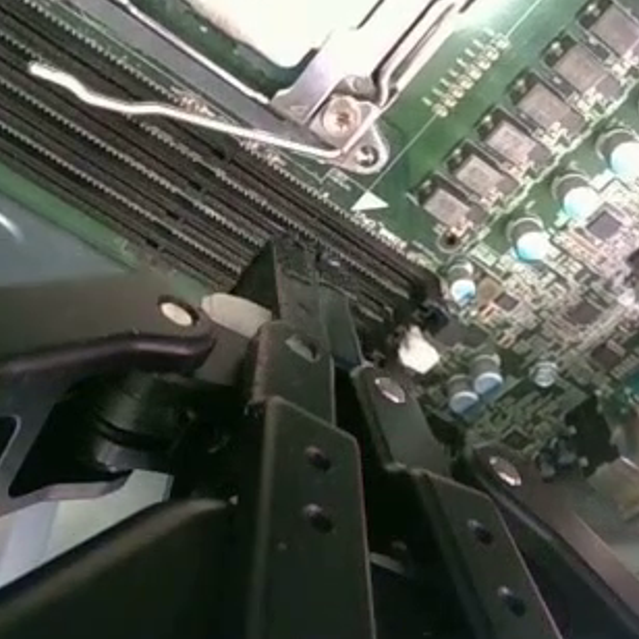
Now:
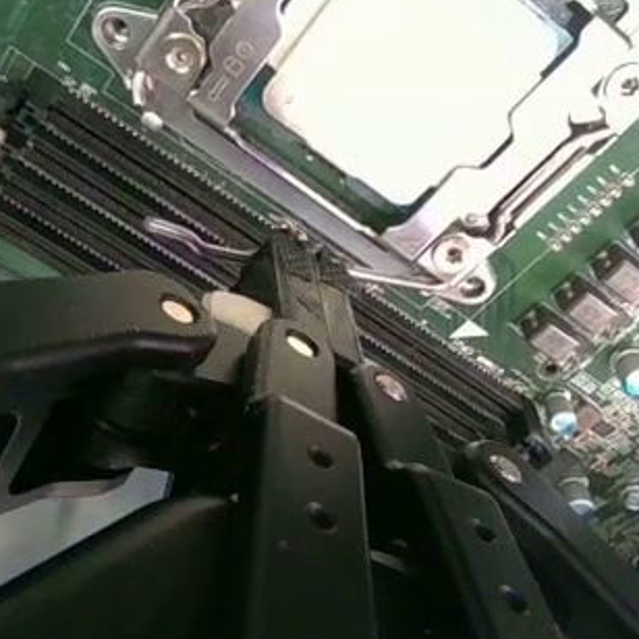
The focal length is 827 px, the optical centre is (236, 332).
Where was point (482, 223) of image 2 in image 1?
[368, 87]
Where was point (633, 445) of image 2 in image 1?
[538, 319]
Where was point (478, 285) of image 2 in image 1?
[372, 154]
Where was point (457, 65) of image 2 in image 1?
out of view
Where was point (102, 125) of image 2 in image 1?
out of view
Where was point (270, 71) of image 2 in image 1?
out of view
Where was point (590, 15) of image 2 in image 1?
out of view
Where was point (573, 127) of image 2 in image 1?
out of view
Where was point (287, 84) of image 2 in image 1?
out of view
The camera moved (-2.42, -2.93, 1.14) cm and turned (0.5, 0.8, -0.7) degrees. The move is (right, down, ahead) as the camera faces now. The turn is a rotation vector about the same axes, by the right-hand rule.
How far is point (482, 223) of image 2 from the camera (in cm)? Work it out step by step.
In image 1: (368, 87)
Lens distortion: small
Without the rotation = (368, 87) rotated by (-0.5, -0.8, 0.7) degrees = (359, 97)
Parallax in y = 97 - 223 = -126 px
Pixels from centre = 97 - 332 = -235 px
Depth = (focal length * move down - pixels from centre * move ahead) / parallax = (827 * (-2.93) - (-235) * 1.14) / (-126) = (-2423.11 - (-267.9)) / (-126) = -2155.21 / (-126) = 17.1 cm
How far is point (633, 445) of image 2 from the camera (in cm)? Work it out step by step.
In image 1: (538, 319)
Lens distortion: small
Without the rotation = (538, 319) rotated by (-0.5, -0.8, 0.7) degrees = (525, 330)
Parallax in y = 330 - 445 = -115 px
Pixels from centre = 330 - 332 = -2 px
Depth = (focal length * move down - pixels from centre * move ahead) / parallax = (827 * (-2.93) - (-2) * 1.14) / (-115) = (-2423.11 - (-2.28)) / (-115) = -2420.83 / (-115) = 21.1 cm
